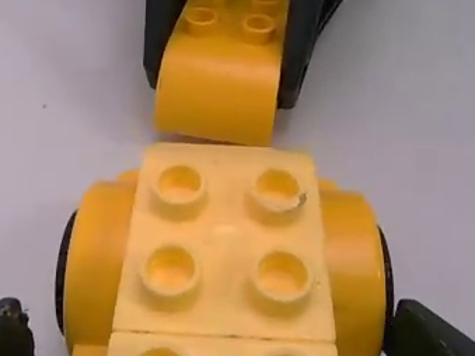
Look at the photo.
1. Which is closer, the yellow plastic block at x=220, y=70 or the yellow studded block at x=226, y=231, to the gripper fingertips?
The yellow studded block.
